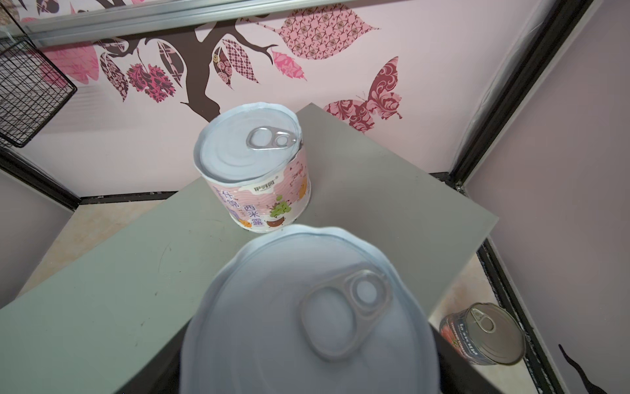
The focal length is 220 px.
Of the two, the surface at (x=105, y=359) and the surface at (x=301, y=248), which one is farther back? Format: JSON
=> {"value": "surface at (x=105, y=359)"}
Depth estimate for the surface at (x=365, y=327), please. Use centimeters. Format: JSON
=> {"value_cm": 6.7}
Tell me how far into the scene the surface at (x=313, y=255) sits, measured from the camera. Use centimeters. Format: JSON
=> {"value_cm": 8.3}
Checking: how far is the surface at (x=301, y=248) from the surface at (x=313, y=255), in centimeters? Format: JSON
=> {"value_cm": 0.6}
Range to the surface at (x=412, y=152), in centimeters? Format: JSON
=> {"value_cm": 59.8}
